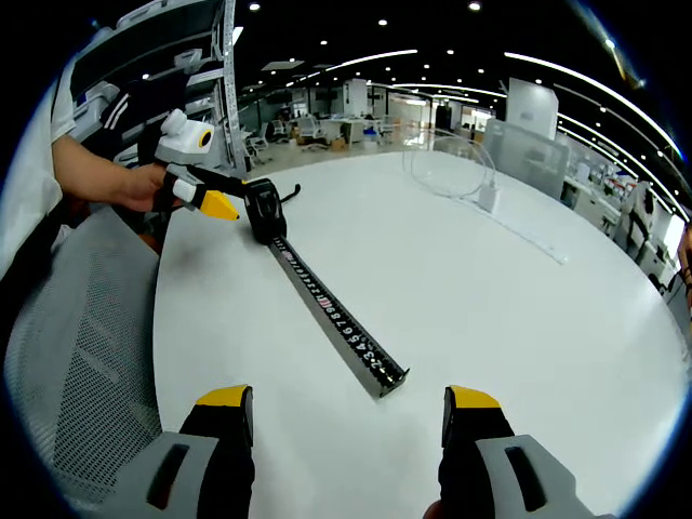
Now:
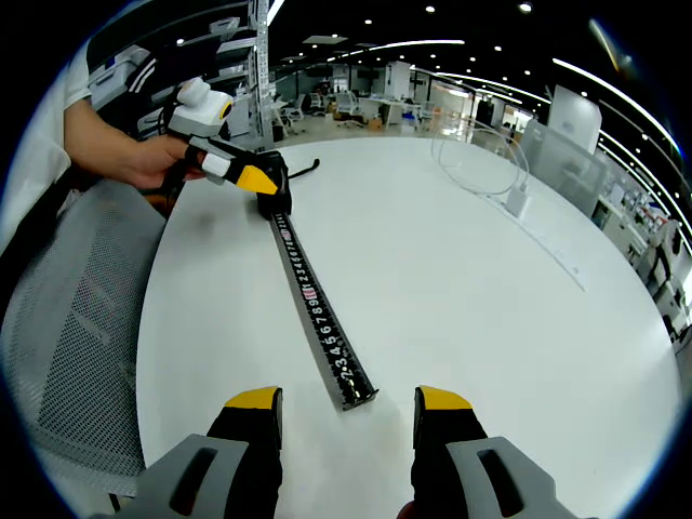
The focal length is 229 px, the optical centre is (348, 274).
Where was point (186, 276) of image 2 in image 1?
[194, 304]
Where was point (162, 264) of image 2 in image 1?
[165, 296]
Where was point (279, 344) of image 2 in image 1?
[306, 351]
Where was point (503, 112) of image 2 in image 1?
[461, 114]
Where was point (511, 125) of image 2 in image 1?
[471, 126]
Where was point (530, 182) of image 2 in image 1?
[498, 178]
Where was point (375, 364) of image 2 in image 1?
[397, 353]
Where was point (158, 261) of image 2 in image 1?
[159, 294]
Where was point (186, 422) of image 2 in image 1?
hidden
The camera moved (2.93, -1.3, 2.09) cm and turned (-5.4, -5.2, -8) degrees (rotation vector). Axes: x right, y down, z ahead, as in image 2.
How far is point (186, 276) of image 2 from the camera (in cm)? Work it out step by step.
Match in image 1: (194, 304)
Lens distortion: too large to triangulate
Depth ≈ 22.2 cm
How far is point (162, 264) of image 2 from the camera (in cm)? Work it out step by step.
Match in image 1: (165, 296)
Lens distortion: too large to triangulate
Depth ≈ 24.2 cm
